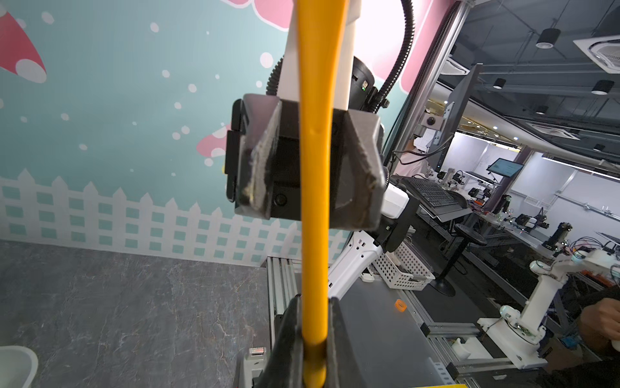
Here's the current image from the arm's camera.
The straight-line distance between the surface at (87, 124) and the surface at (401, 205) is 71.0 cm.
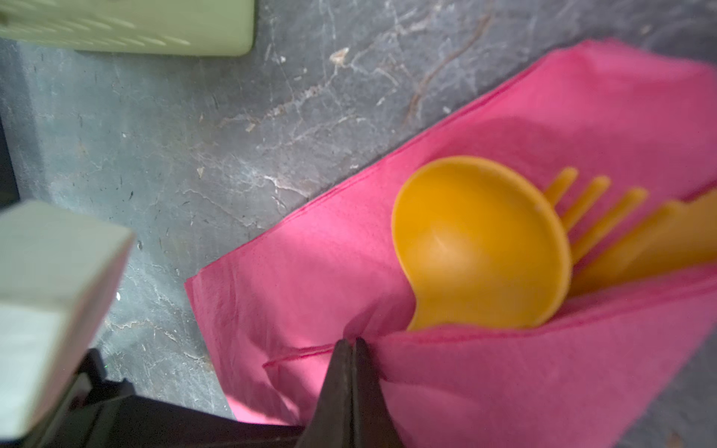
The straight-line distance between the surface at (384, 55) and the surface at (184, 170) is 11.6 cm.
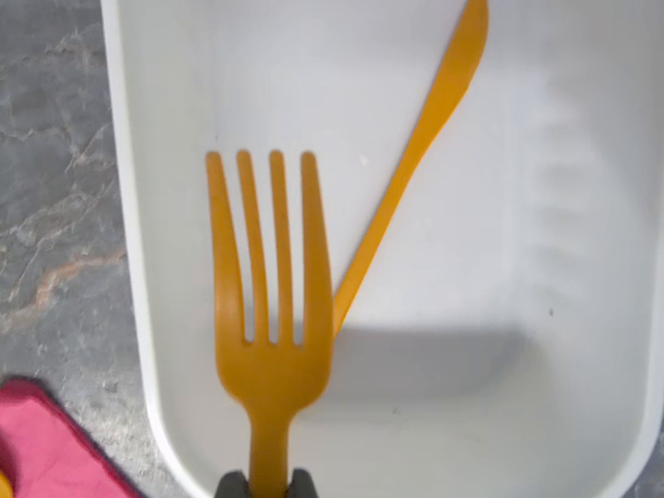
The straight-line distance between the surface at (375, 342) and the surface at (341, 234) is 5.0 cm.
